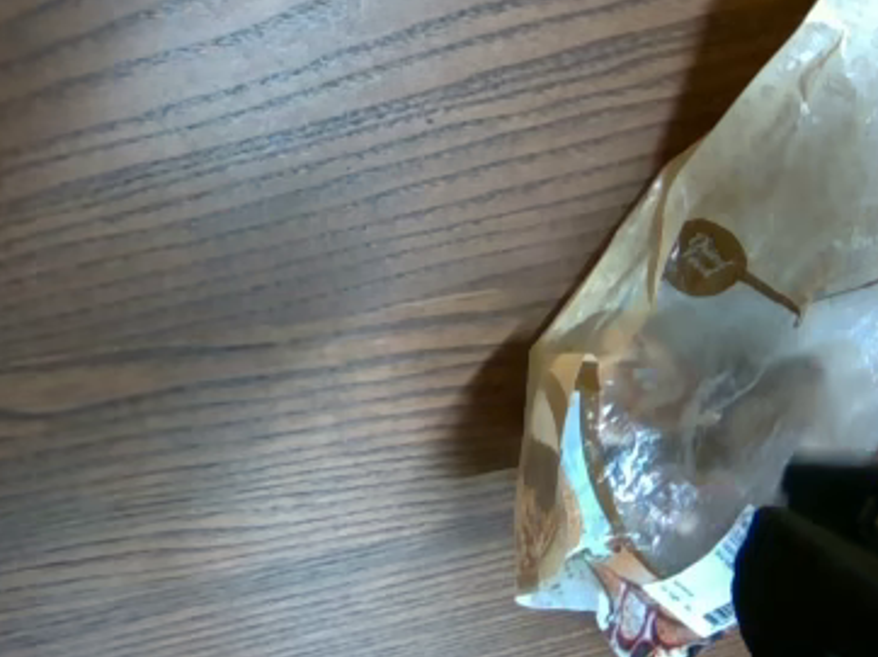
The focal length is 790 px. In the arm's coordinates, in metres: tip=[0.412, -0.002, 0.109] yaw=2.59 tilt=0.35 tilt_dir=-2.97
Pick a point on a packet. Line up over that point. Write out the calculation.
Packet: at (731, 355)
Where the gripper would land: (225, 296)
Error right in the image ~ 0.141 m
Error up in the image ~ -0.020 m
Image right, in the arm's axes = (cos(yaw), sin(yaw)) = (cos(2.59), sin(2.59)) = (-0.852, 0.524)
Image up, in the arm's axes = (-sin(yaw), cos(yaw)) = (-0.524, -0.852)
Move = error right * image right + error up * image up = 0.141 * (-0.852, 0.524) + (-0.020) * (-0.524, -0.852) = (-0.110, 0.091) m
New position = tip + move = (0.412, -0.002) + (-0.110, 0.091) = (0.302, 0.089) m
Distance to move = sqrt((-0.110)**2 + 0.091**2) = 0.143 m
Already lined up (within 0.02 m)? 0.143 >= 0.02, so no
